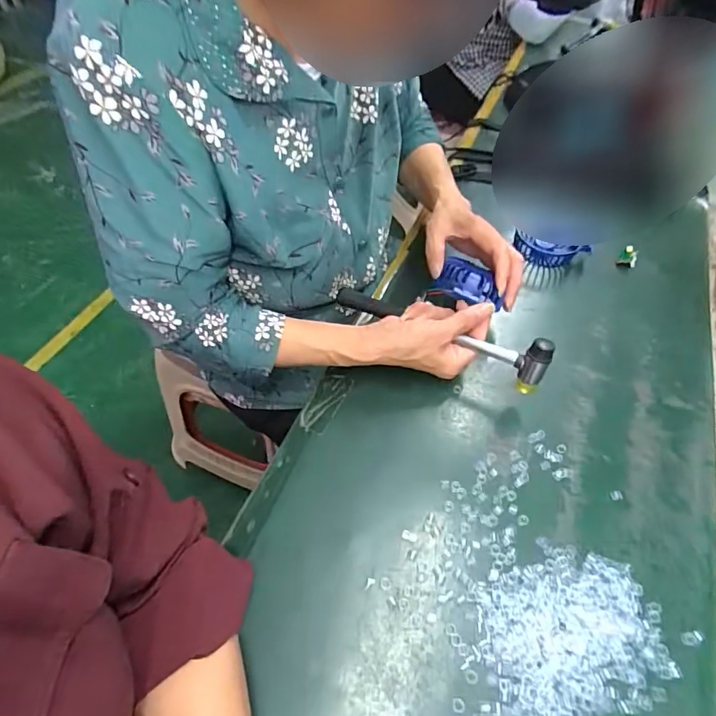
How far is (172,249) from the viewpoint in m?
0.407

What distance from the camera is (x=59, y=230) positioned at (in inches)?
66.44

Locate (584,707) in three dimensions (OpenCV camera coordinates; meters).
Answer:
(0.172, 0.265, 0.341)

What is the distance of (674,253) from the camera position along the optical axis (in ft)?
2.089

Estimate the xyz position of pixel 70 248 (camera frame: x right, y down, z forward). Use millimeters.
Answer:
(-975, -370, 1526)

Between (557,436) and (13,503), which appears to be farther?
(557,436)

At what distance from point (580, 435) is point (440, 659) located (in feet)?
0.865

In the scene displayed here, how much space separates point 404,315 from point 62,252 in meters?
1.487

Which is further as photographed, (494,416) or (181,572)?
(494,416)

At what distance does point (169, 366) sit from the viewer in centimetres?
80.8

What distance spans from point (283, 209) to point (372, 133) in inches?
6.10

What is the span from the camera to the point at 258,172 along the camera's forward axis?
0.418 metres

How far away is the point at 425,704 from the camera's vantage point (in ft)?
1.128

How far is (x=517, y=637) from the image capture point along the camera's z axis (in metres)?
0.363

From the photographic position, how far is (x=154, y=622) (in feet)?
1.001

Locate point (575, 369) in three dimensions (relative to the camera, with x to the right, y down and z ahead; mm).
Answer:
(256, 14, 531)

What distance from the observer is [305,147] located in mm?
452

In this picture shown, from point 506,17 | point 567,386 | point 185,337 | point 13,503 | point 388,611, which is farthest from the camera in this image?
point 506,17

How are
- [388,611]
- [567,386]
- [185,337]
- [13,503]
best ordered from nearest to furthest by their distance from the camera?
[13,503], [388,611], [185,337], [567,386]

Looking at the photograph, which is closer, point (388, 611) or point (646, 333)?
point (388, 611)

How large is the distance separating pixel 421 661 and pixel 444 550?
3.49 inches

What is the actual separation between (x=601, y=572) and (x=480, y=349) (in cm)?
23.0

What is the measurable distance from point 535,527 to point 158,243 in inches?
17.04
